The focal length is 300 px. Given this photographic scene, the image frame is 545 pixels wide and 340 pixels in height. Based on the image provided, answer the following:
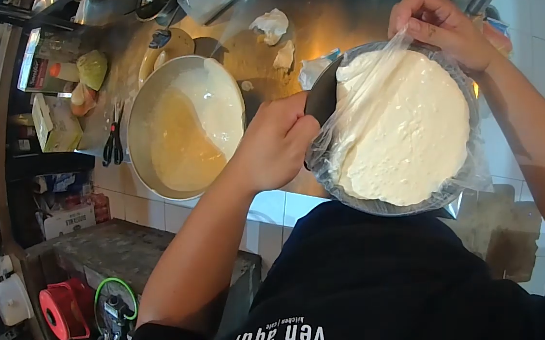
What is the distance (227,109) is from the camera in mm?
710

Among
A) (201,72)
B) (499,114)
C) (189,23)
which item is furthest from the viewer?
(189,23)

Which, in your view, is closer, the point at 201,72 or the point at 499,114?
the point at 499,114

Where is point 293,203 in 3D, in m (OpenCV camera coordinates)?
(0.104, 0.164, 1.468)

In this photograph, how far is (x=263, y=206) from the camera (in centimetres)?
151.9

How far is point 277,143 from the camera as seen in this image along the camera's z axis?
31.3cm

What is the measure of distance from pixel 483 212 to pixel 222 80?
4.173 ft

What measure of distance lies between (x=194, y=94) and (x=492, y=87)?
0.637 metres

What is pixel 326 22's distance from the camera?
678 millimetres

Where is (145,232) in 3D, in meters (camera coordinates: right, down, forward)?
(-0.864, 0.384, 1.823)

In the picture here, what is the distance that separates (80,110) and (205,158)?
58.2 cm

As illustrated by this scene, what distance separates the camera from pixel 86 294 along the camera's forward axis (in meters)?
1.221

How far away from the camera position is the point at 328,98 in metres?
0.346

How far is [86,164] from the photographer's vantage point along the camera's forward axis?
6.300ft

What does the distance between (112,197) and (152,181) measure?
1625mm

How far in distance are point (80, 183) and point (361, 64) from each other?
2.265m

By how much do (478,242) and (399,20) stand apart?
53.27 inches

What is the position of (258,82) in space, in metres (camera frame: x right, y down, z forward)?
(-0.039, -0.211, 0.703)

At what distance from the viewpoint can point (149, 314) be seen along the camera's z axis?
330mm

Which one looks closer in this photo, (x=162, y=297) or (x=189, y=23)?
(x=162, y=297)

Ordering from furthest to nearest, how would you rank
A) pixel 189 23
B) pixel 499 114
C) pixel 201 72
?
1. pixel 189 23
2. pixel 201 72
3. pixel 499 114

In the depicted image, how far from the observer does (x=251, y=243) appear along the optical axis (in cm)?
158.4
